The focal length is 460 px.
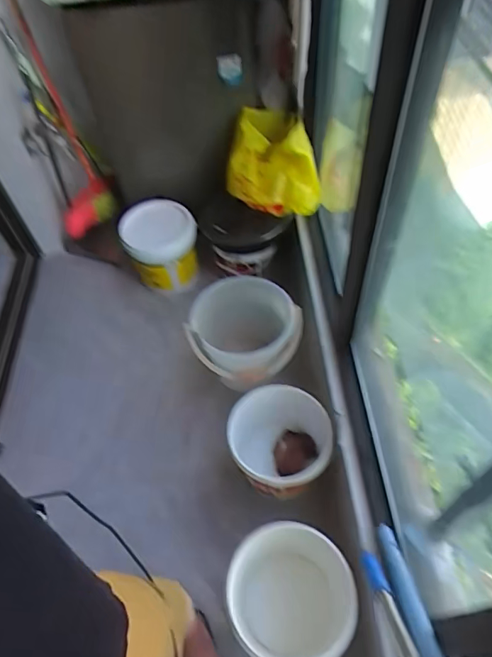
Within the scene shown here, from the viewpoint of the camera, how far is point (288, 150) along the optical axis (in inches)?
57.06

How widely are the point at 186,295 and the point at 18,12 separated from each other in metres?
1.11

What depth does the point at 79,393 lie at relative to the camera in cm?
165.6

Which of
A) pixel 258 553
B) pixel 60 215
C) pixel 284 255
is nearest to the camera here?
pixel 258 553

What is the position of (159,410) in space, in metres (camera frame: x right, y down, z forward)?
(-0.292, 0.276, 1.556)

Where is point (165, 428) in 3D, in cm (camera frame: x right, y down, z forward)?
(-26.6, 32.9, 152.6)

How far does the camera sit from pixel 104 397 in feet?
5.36

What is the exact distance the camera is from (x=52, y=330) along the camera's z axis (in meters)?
1.73

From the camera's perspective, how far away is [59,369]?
1.69 m

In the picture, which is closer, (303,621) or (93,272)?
(303,621)

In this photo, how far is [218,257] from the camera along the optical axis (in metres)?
1.66

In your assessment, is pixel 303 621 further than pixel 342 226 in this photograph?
No

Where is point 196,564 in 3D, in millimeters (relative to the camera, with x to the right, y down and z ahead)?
(-131, 624, 1224)

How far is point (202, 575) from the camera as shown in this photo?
1.20 metres

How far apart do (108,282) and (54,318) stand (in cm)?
24.2

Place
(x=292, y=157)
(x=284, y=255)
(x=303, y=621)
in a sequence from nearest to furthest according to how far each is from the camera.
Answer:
(x=303, y=621) → (x=292, y=157) → (x=284, y=255)

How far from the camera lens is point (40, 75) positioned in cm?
168.8

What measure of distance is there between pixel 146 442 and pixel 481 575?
101.8 centimetres

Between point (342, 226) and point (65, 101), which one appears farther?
point (65, 101)

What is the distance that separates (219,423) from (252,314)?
1.166ft

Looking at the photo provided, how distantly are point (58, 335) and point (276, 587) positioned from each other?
1.13m

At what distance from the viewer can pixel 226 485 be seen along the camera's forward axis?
1337 mm

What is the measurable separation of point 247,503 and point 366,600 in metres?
0.43
